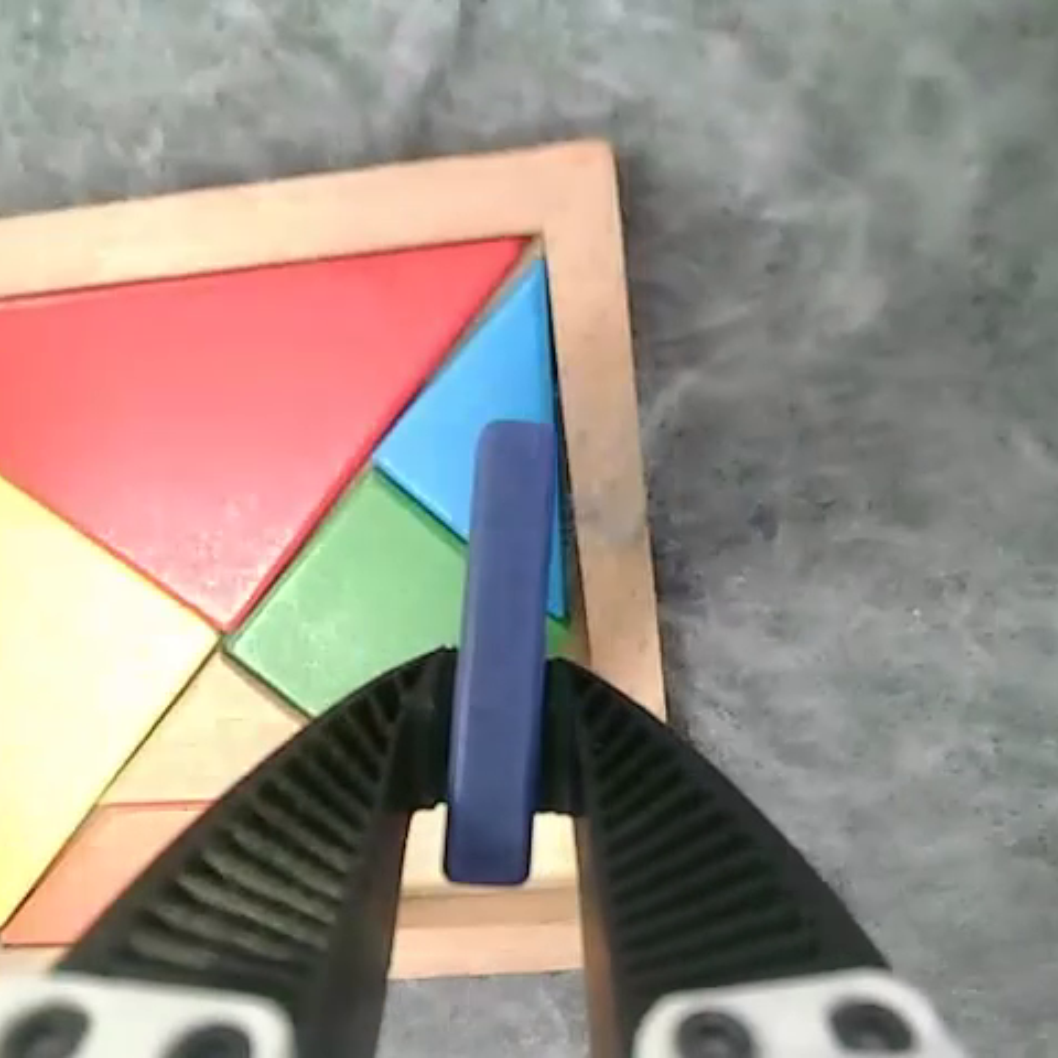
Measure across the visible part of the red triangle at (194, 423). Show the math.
Real span: about 4.9 cm
Edges: (177, 279), (220, 627)
Span in pixels = sqrt((220 - 177)^2 + (627 - 279)^2) = 351 px
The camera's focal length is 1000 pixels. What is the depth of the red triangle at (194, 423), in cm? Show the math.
Distance from the camera = focal length * real span / span in pixels = 1000 * 4.9 / 351 = 14.0 cm
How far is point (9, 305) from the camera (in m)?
0.133
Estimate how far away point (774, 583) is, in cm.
14.8
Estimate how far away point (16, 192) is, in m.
0.139
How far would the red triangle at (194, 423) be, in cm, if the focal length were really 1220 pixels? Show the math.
Distance from the camera = focal length * real span / span in pixels = 1220 * 4.9 / 351 = 17.0 cm
